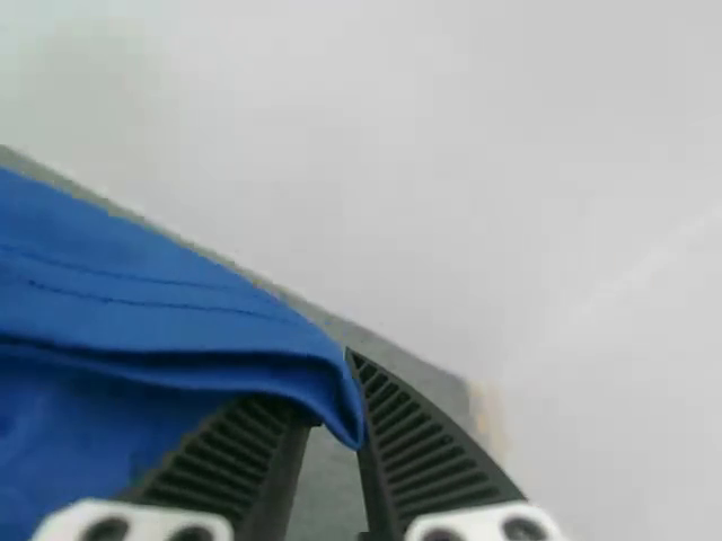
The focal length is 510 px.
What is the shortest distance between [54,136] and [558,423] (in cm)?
65.8

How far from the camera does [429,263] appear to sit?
0.632 meters

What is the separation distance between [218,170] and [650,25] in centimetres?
44.4

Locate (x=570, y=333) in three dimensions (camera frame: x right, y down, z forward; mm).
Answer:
(268, 84, 688)

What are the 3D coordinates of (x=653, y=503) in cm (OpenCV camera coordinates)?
(28.0, 23.1, 50.6)

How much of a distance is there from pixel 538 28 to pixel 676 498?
464mm

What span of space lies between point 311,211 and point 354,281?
0.113 meters

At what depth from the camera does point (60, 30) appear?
0.457 meters

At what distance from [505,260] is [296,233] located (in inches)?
10.24

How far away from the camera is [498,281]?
652 mm

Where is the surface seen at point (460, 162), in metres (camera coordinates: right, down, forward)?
(0.097, -0.117, 0.551)

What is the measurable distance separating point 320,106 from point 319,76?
0.030 m

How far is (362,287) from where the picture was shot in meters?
0.653

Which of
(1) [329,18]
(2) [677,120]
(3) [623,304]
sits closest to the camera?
(1) [329,18]

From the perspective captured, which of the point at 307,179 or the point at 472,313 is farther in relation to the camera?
the point at 472,313

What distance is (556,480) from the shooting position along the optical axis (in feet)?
1.998

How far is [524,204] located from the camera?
1.912 ft

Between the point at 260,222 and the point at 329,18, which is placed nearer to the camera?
the point at 329,18

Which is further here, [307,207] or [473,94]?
[307,207]

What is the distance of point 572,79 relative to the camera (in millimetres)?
498

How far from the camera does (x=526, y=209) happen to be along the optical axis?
1.922ft

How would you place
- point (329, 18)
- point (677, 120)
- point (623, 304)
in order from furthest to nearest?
point (623, 304), point (677, 120), point (329, 18)

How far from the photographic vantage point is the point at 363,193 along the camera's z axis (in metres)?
0.572
